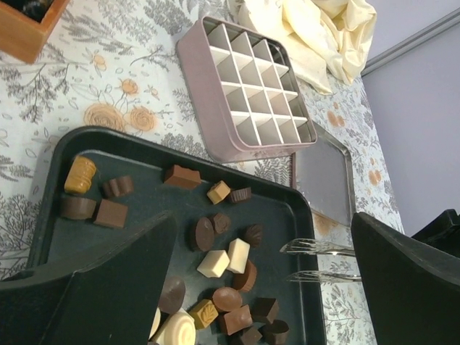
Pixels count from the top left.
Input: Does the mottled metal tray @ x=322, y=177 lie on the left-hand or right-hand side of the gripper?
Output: Right
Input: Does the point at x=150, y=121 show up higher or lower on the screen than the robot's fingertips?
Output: Higher
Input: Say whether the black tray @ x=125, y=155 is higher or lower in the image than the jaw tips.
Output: Higher
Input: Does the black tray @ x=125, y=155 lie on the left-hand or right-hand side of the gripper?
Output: Left
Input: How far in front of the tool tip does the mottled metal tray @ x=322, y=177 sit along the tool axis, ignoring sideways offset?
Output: 29.0 centimetres
